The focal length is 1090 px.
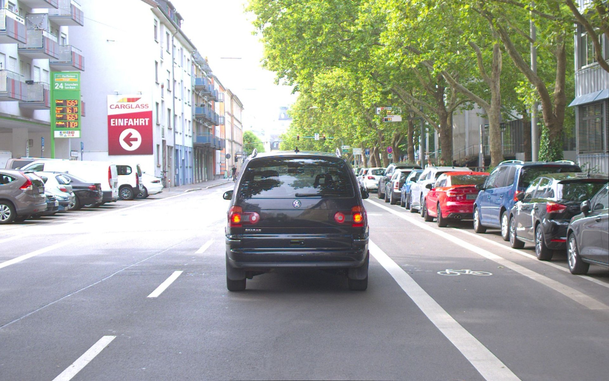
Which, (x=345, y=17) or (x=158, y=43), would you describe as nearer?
(x=345, y=17)

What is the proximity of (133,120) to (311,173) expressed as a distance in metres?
62.1

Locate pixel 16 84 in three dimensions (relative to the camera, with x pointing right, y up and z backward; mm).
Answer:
(-13236, 4680, -50224)

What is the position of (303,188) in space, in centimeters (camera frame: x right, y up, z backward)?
(1, -2, -1228)

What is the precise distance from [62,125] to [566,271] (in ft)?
174

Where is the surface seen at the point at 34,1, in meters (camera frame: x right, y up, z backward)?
(-14.53, 9.93, -58.79)

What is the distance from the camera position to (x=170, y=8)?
74.9 meters

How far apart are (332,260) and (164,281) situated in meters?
3.47

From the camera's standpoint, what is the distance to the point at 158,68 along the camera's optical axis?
73.3 m

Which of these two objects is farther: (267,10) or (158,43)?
(158,43)

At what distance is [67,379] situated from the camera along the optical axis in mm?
8089

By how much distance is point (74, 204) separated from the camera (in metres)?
37.1

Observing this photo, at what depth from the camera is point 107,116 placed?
73418mm

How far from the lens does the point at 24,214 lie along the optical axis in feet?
105

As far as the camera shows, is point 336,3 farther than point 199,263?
Yes

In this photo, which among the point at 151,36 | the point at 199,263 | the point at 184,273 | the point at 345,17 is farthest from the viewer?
the point at 151,36

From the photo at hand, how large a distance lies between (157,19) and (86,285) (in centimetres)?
6047

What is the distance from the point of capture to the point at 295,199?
12354 mm

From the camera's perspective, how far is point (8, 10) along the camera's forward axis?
50.1 metres

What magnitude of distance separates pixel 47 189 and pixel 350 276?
71.1 feet

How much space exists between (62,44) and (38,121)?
439 cm

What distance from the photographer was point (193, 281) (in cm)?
1485

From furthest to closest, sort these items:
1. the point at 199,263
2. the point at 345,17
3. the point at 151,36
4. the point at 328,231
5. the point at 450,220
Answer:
the point at 151,36
the point at 345,17
the point at 450,220
the point at 199,263
the point at 328,231
